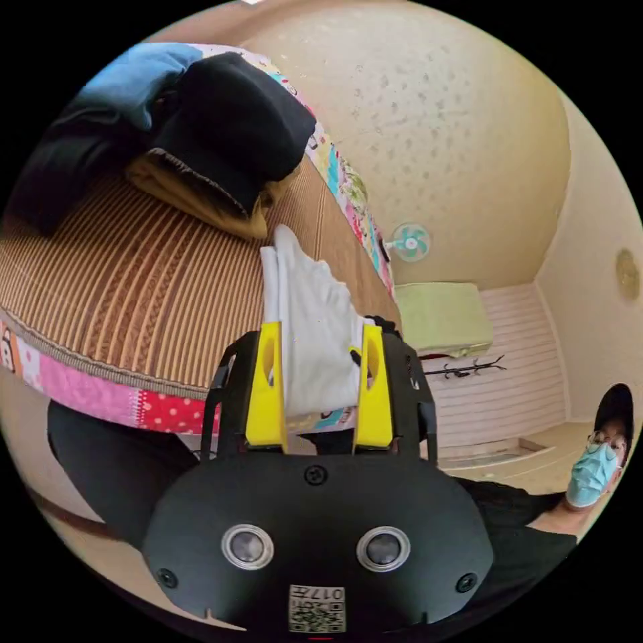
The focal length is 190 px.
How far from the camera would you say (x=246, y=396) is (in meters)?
0.074

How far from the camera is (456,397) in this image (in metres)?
2.196

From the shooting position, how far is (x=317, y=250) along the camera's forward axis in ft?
1.630

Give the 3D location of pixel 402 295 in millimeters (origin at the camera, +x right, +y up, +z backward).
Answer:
(1114, 466, -2527)

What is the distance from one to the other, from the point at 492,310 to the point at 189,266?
3.502 metres

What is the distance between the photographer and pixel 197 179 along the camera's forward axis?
14.7 cm

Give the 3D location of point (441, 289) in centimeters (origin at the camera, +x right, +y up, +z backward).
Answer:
(164.3, 55.6, -233.4)

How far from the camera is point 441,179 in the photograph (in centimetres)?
109.4

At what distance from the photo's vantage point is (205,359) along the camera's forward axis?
0.621 ft

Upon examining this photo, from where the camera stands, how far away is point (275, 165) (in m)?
0.168

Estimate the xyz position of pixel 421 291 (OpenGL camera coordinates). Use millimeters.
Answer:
(1370, 518, -2430)

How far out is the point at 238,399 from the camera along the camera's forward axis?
7.3cm

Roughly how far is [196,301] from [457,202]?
207.9 cm

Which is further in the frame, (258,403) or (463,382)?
(463,382)

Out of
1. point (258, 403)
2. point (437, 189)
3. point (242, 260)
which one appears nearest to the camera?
point (258, 403)

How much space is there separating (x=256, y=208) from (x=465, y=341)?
8.660 ft

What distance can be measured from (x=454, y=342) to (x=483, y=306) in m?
0.728

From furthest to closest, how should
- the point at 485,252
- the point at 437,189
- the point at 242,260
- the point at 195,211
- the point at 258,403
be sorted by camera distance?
the point at 485,252 > the point at 437,189 > the point at 242,260 > the point at 195,211 > the point at 258,403

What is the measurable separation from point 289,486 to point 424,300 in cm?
275.2

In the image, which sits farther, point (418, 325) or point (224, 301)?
point (418, 325)

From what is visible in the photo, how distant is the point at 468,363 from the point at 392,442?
9.920 feet

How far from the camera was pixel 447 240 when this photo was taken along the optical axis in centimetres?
169.7

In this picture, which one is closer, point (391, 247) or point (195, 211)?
point (195, 211)
